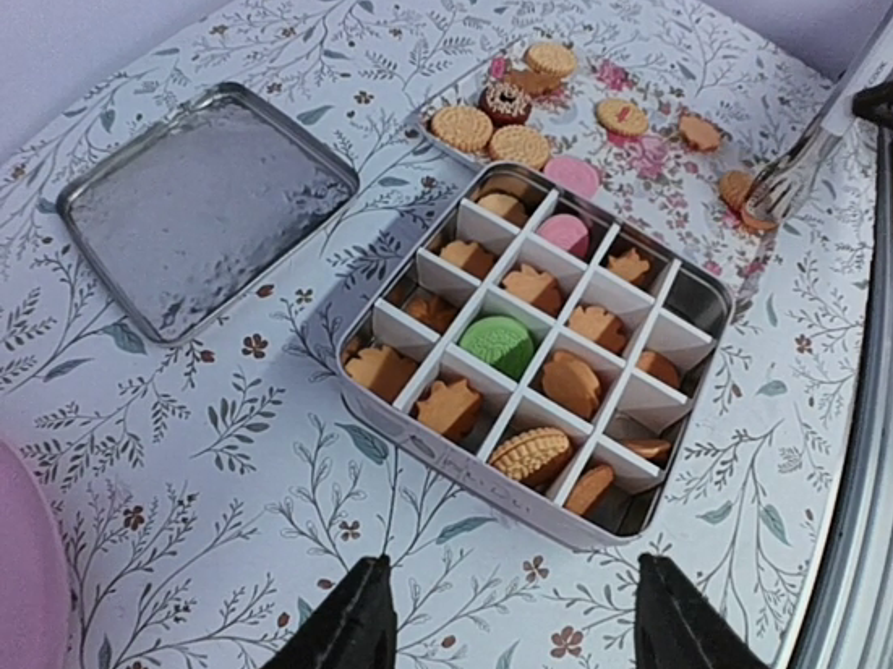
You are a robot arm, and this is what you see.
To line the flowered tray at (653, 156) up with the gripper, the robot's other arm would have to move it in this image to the left.
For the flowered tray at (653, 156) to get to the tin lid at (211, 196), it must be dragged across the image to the left.
